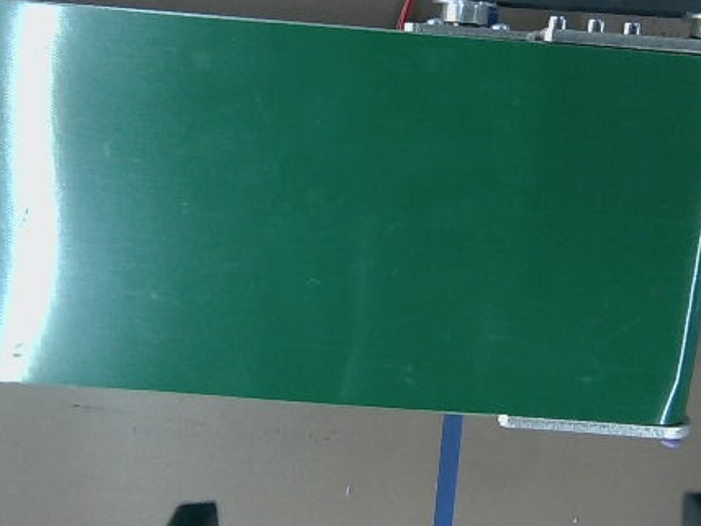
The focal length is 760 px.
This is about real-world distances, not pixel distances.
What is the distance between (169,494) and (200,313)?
145mm

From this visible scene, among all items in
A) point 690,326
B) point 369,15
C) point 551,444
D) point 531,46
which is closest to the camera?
point 531,46

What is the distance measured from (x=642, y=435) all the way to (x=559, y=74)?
0.496 ft

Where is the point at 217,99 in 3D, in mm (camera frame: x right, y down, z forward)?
(-50, -62, 288)

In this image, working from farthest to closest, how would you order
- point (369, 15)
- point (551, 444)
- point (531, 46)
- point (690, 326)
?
point (551, 444)
point (369, 15)
point (690, 326)
point (531, 46)

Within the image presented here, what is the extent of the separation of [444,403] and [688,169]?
13.4 cm

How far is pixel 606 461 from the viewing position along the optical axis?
39.2 cm

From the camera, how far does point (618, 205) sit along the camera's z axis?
291 mm

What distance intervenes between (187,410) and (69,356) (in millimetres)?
95

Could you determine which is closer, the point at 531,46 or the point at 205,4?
the point at 531,46

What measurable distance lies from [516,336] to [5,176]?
210 mm

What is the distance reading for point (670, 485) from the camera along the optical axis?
0.395 m

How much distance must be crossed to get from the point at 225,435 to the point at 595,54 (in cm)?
25.7

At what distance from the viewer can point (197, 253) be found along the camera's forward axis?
0.991 ft

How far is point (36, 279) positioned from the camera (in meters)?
0.307

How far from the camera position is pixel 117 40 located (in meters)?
0.284

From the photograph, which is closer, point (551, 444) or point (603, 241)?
point (603, 241)

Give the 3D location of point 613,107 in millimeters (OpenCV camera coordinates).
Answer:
(100, -59, 281)

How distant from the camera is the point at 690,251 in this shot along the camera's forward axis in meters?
0.295

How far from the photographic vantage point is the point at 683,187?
0.946ft

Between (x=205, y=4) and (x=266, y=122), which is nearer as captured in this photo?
(x=266, y=122)

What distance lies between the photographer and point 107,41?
28.5 centimetres

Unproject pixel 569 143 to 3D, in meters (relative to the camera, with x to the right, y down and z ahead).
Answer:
(0.084, -0.046, 0.286)
